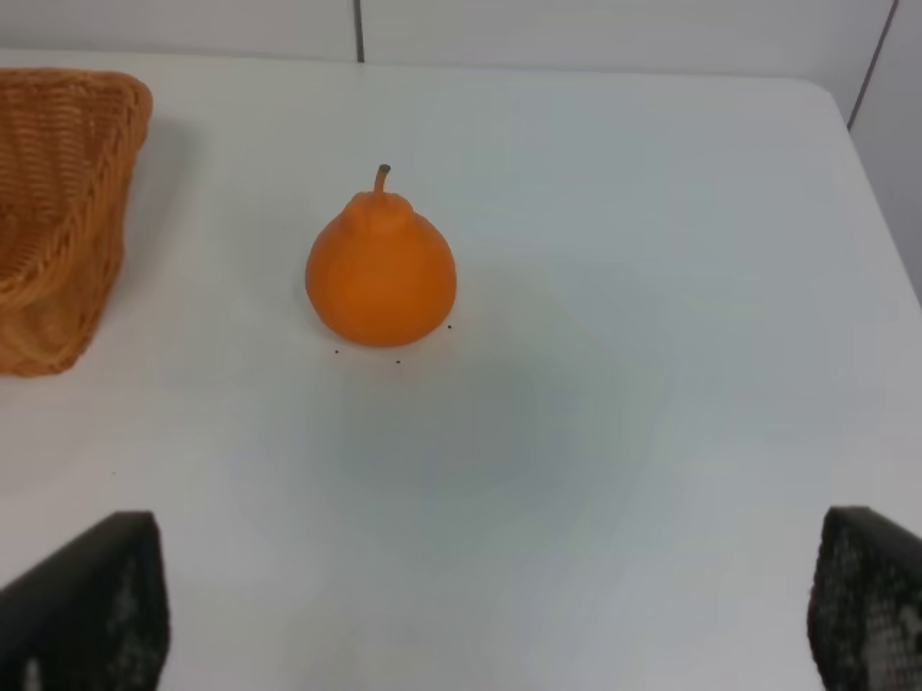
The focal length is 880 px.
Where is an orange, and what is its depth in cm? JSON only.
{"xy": [382, 268], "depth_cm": 45.9}
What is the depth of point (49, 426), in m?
0.46
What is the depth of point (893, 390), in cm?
48.4
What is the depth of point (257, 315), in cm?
51.4
